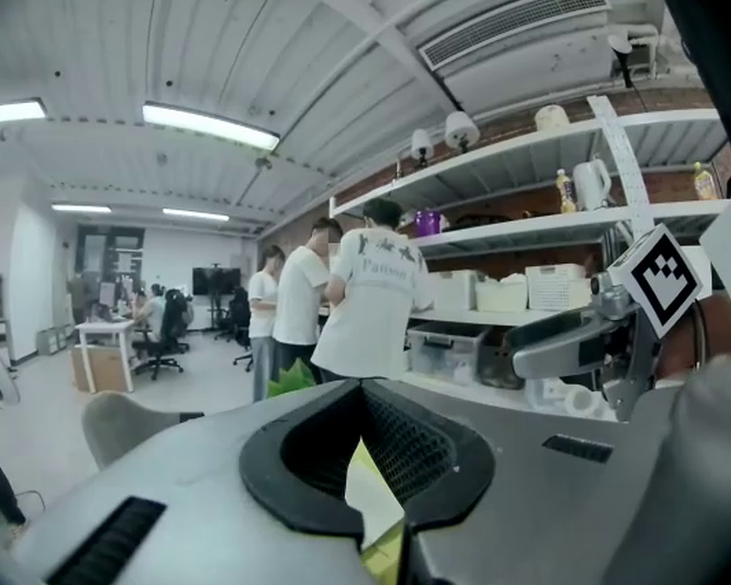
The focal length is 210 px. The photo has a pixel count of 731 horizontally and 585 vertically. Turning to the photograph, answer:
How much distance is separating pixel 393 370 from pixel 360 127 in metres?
2.369

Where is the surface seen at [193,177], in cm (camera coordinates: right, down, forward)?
(-273.4, -179.5, 239.0)

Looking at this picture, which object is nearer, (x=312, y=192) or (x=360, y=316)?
(x=360, y=316)

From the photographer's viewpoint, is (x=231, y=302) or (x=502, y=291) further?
(x=231, y=302)

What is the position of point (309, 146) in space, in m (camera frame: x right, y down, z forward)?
(-0.678, -1.814, 2.161)

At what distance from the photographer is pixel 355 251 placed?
2.734ft

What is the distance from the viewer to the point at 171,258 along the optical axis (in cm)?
366.6

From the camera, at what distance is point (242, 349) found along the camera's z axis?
350.2 cm

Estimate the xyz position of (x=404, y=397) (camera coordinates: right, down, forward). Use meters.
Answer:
(0.018, 0.047, 0.087)

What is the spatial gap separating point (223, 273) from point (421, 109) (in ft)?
17.357

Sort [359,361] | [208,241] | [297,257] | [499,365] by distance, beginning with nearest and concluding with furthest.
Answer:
[359,361] < [499,365] < [297,257] < [208,241]

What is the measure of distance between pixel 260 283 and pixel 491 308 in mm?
1668

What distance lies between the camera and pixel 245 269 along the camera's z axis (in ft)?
16.283

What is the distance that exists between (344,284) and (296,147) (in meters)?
2.353

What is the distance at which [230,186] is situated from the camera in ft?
9.447

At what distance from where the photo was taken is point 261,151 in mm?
2138

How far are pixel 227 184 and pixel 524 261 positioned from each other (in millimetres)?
4140

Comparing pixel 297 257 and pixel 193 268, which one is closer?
pixel 297 257

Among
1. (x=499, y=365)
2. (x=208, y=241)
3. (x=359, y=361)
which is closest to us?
(x=359, y=361)

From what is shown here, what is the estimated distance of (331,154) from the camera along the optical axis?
93.22 inches

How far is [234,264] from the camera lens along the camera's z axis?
4.769 metres

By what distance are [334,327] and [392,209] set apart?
639 mm

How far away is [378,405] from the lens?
0.090 metres
